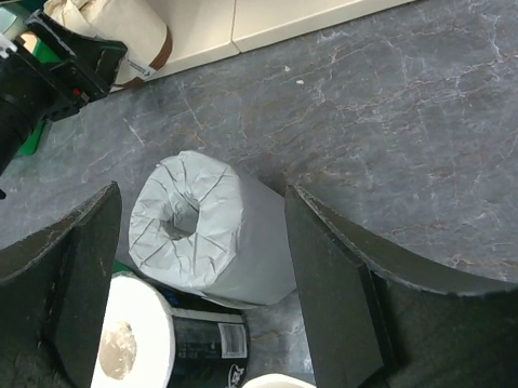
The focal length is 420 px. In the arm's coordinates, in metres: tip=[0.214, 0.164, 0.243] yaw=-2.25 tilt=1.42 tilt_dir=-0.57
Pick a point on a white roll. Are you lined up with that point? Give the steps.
White roll: at (208, 227)
Spot straight below the gripper: (381, 289)
Error right in the image ≈ -0.079 m
Error up in the image ≈ 0.034 m
Image right, in the arm's axes = (cos(yaw), sin(yaw)) = (cos(-2.25), sin(-2.25)) = (-0.628, -0.778)
Image up, in the arm's axes = (-sin(yaw), cos(yaw)) = (0.778, -0.628)
Move = error right × image right + error up × image up = -0.079 × (-0.628, -0.778) + 0.034 × (0.778, -0.628) = (0.076, 0.040) m
New position = tip + move = (0.214, 0.164) + (0.076, 0.040) = (0.290, 0.204) m
Length of the move = √(0.076² + 0.040²) = 0.086 m
Lined up (within 0.02 m)? 0.086 ≥ 0.02, so no
